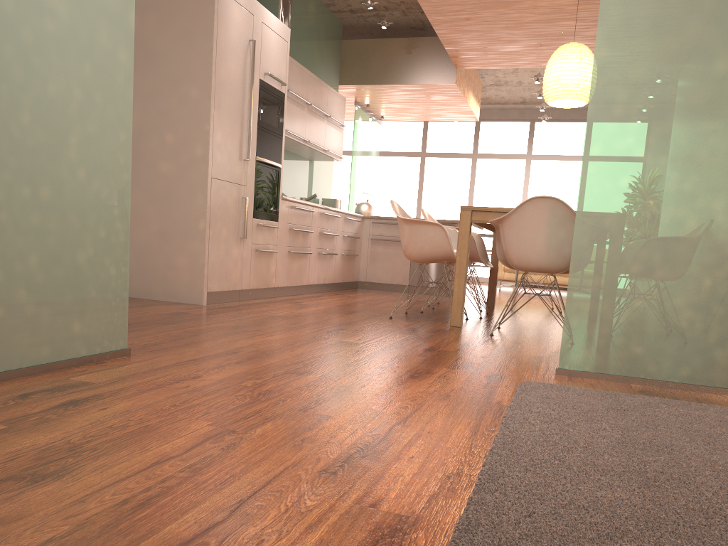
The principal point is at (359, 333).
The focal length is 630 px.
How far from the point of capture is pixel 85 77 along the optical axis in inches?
82.1

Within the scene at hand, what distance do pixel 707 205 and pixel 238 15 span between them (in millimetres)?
3522

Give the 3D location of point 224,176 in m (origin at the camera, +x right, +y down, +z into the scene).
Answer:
(-0.98, -1.14, 4.57)

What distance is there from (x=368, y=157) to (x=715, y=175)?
789cm

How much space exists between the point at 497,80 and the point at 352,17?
3322 millimetres

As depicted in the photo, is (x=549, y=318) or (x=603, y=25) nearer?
(x=603, y=25)

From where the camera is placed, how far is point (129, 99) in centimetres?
230

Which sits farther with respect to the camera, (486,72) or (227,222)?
(486,72)

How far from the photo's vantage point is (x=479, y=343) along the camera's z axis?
3.51 meters

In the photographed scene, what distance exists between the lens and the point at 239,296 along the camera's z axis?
501cm

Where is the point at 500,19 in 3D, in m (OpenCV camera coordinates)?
(1.37, -3.06, 6.12)

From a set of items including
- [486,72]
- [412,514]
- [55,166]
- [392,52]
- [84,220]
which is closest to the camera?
[412,514]

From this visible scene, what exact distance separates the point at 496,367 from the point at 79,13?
2060mm

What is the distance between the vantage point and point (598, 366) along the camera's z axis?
2.65 meters

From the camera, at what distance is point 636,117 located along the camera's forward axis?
251 centimetres

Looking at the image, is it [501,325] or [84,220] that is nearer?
[84,220]

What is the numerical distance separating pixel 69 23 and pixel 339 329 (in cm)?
211

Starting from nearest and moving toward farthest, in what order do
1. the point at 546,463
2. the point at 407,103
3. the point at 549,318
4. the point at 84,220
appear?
the point at 546,463, the point at 84,220, the point at 549,318, the point at 407,103

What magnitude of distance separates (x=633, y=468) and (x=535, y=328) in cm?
323

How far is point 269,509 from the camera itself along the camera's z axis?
112 cm

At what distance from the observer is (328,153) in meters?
7.25

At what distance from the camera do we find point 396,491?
1.24 metres

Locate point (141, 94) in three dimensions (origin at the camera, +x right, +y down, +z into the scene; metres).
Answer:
(-1.55, -1.70, 4.47)
